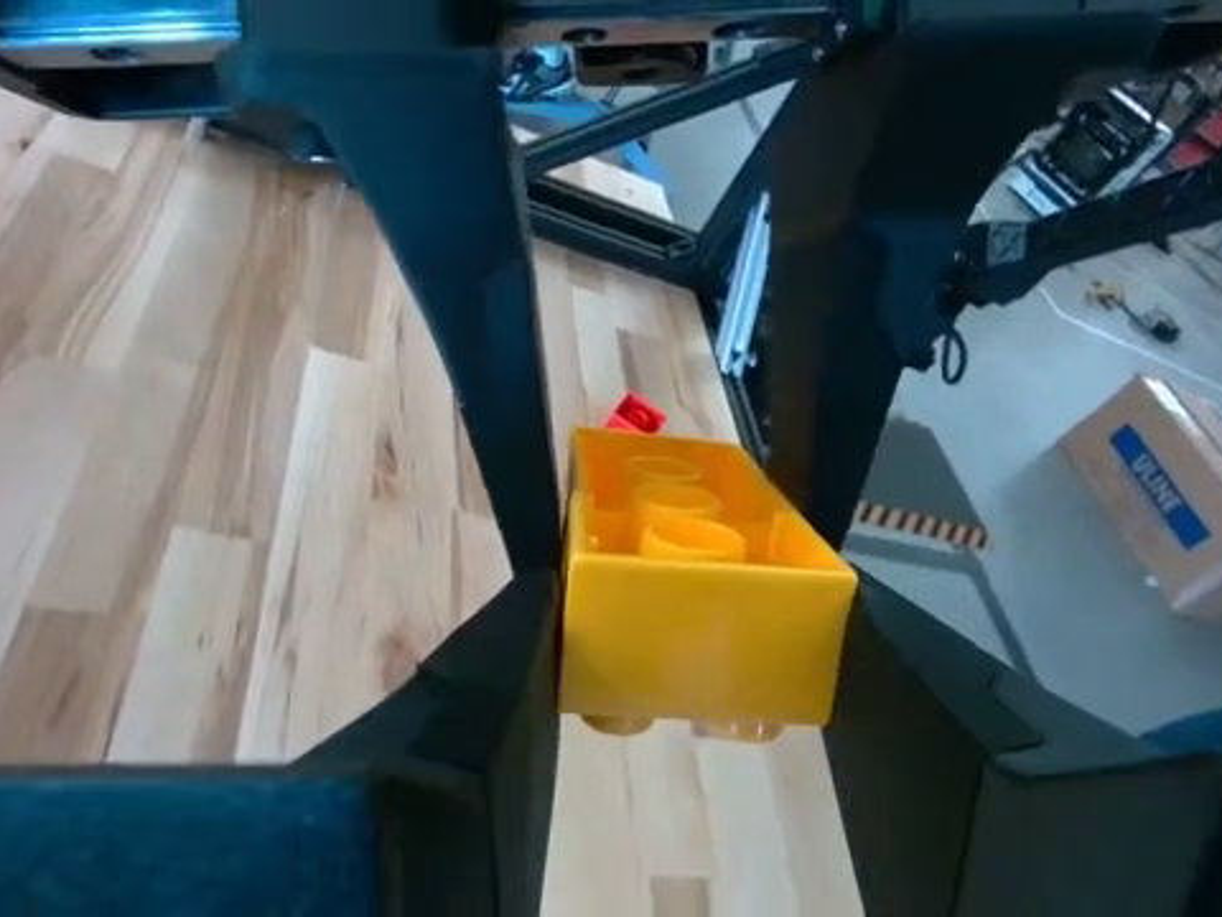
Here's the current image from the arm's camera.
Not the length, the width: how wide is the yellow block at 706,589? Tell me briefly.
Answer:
It's about 3.2 centimetres across.
